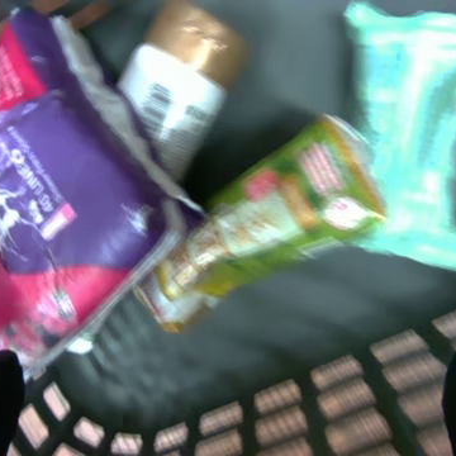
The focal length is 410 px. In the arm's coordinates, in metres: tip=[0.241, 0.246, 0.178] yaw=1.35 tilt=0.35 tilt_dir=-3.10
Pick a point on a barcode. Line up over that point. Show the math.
Barcode: pixel (157, 101)
Where the gripper would land: (245, 272)
Error right in the image ≈ -0.043 m
Error up in the image ≈ 0.082 m
Image right, in the arm's axes = (cos(yaw), sin(yaw)) = (cos(1.35), sin(1.35)) = (0.219, 0.976)
Image up, in the arm's axes = (-sin(yaw), cos(yaw)) = (-0.976, 0.219)
Move = error right × image right + error up × image up = -0.043 × (0.219, 0.976) + 0.082 × (-0.976, 0.219) = (-0.089, -0.024) m
Goal = tip + move = (0.241, 0.246) + (-0.089, -0.024) = (0.152, 0.222) m
Length of the move = √((-0.089)² + (-0.024)²) = 0.092 m
Already lined up (within 0.02 m)? 0.092 ≥ 0.02, so no
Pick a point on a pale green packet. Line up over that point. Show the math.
Pale green packet: pixel (433, 56)
Where the gripper would land: (245, 272)
Error right in the image ≈ 0.088 m
Error up in the image ≈ 0.104 m
Image right, in the arm's axes = (cos(yaw), sin(yaw)) = (cos(1.35), sin(1.35)) = (0.219, 0.976)
Image up, in the arm's axes = (-sin(yaw), cos(yaw)) = (-0.976, 0.219)
Move = error right × image right + error up × image up = 0.088 × (0.219, 0.976) + 0.104 × (-0.976, 0.219) = (-0.082, 0.109) m
Goal = tip + move = (0.241, 0.246) + (-0.082, 0.109) = (0.159, 0.355) m
Length of the move = √((-0.082)² + 0.109²) = 0.136 m
Already lined up (within 0.02 m)? 0.136 ≥ 0.02, so no
